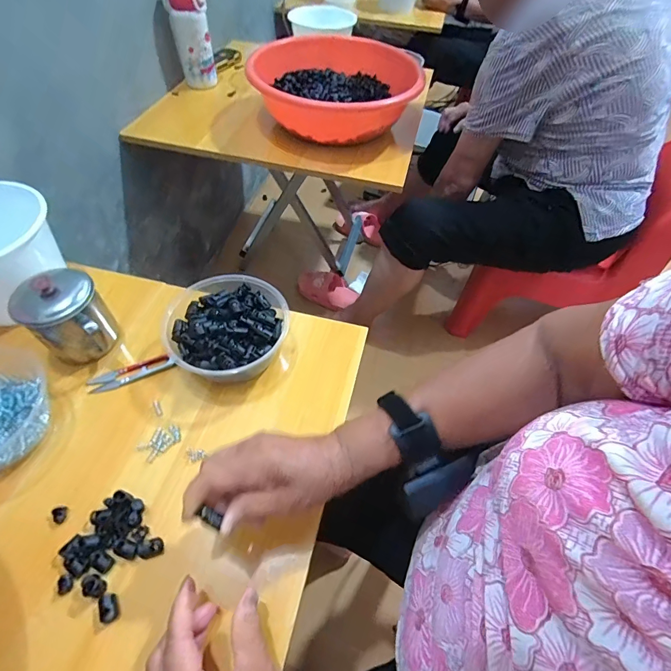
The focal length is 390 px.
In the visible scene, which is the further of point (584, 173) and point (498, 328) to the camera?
point (498, 328)

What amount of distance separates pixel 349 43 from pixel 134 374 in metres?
0.84

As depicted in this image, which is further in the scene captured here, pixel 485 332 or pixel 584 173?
pixel 485 332

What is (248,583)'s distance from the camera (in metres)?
0.35

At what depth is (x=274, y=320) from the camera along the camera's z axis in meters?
0.47

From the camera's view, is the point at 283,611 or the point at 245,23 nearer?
the point at 283,611

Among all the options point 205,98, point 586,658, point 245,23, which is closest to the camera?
point 586,658

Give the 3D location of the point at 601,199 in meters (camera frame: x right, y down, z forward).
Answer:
(0.509, -0.260, 0.743)

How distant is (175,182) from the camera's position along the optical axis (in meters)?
1.14

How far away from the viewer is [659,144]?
75.1 centimetres

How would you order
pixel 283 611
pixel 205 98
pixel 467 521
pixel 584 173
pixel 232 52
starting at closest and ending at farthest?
pixel 467 521, pixel 283 611, pixel 584 173, pixel 205 98, pixel 232 52

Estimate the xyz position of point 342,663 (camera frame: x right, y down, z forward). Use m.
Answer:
(0.013, 0.573, 0.678)

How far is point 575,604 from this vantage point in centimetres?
18.0

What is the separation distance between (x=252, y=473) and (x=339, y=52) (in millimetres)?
930

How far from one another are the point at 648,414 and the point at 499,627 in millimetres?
143

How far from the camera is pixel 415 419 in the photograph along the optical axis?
12.95 inches

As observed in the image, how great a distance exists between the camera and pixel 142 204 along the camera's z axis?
1073 mm

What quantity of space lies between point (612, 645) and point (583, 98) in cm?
80.8

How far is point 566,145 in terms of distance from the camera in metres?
0.73

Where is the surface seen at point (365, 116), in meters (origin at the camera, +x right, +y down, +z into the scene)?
(0.055, -0.400, 0.711)

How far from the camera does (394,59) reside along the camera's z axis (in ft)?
2.76

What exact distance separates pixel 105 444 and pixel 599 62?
0.92 m

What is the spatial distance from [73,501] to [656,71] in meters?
1.04
